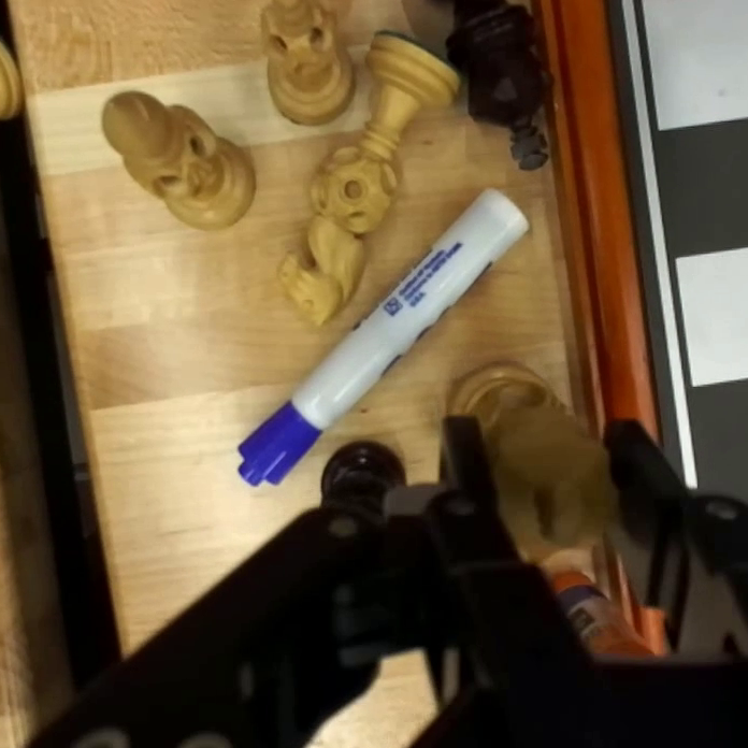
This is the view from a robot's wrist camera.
[INFO] the white marker est. width (inches): 0.6
[INFO] the white marker len (inches): 4.7
[INFO] viewer distance to the white marker (inches): 9.5
[INFO] viewer distance to the orange glue stick (inches): 9.4
